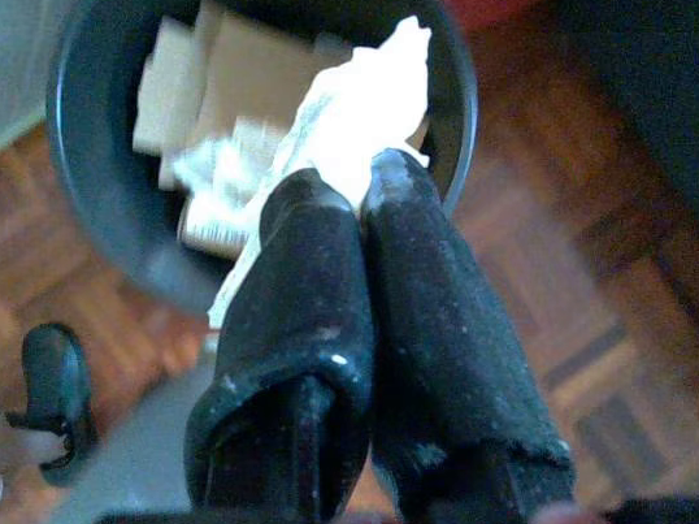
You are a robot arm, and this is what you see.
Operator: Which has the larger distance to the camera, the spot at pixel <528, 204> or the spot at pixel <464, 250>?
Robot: spot at pixel <528, 204>
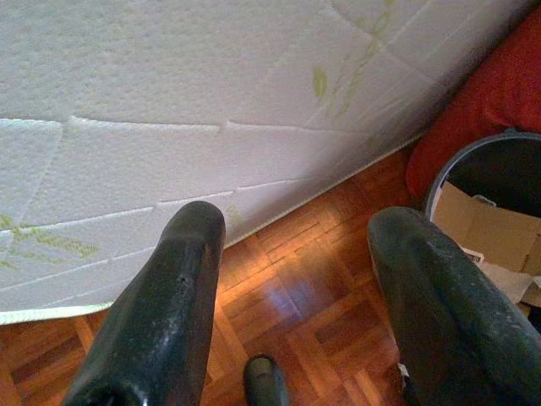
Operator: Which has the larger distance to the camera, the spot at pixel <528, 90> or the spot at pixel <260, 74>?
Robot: spot at pixel <528, 90>
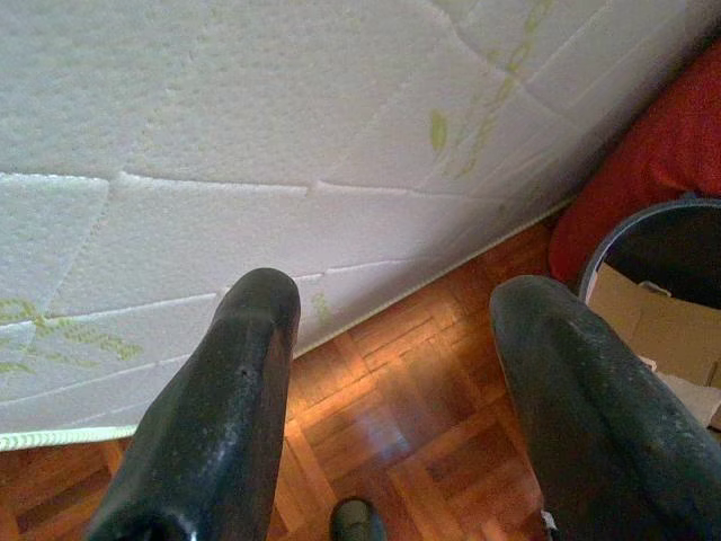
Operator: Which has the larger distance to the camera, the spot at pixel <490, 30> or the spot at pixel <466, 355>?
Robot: spot at pixel <466, 355>
